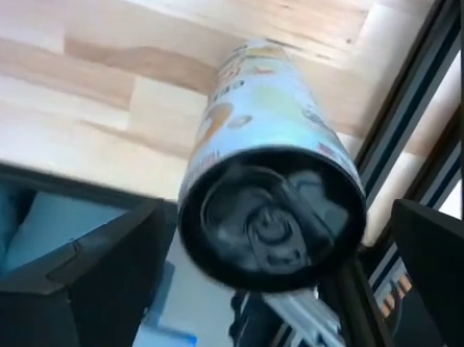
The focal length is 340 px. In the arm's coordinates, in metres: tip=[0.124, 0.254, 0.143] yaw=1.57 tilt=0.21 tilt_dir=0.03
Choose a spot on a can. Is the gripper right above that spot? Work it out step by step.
Can: at (272, 201)
Spot straight below the gripper: (288, 215)
Offset right in the image ≈ -0.005 m
Offset up in the image ≈ 0.010 m
Image right, in the arm's axes = (cos(yaw), sin(yaw)) = (cos(1.57), sin(1.57)) = (0.001, 1.000)
Image up, in the arm's axes = (-sin(yaw), cos(yaw)) = (-1.000, 0.001)
Move = offset right × image right + offset up × image up = -0.005 × (0.001, 1.000) + 0.010 × (-1.000, 0.001) = (-0.010, -0.005) m
Goal = tip + move = (0.124, 0.254) + (-0.010, -0.005) = (0.114, 0.249) m
Distance to move = √((-0.010)² + (-0.005)²) = 0.011 m
Lined up (within 0.02 m)? 0.011 < 0.02, so yes
